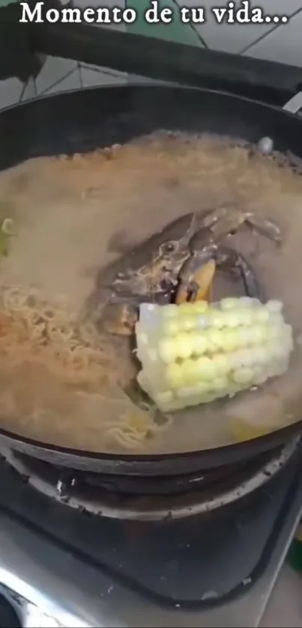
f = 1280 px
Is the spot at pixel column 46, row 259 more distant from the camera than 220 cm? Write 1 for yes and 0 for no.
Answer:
0
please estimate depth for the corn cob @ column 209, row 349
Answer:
75.0 cm
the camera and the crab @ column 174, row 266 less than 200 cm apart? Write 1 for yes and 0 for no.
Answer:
1
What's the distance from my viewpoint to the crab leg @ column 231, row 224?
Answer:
88.7 cm
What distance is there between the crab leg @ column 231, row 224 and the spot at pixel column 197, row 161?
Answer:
10.5 cm
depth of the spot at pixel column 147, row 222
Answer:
92.3 cm
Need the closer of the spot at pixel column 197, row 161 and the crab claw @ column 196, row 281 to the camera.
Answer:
the crab claw @ column 196, row 281
